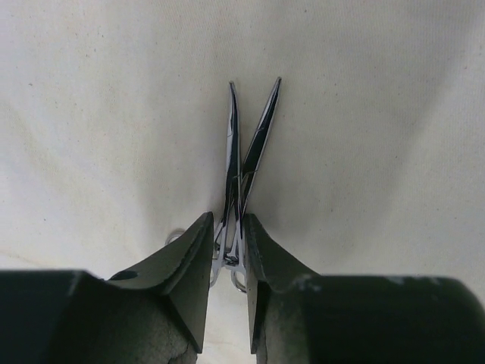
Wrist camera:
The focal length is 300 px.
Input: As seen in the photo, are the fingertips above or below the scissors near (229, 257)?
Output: In the photo, the fingertips are above the scissors near (229, 257).
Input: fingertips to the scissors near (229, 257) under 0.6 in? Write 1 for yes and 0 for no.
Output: 0
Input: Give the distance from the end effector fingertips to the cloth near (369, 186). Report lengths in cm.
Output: The fingertips are 6.6 cm from the cloth near (369, 186).
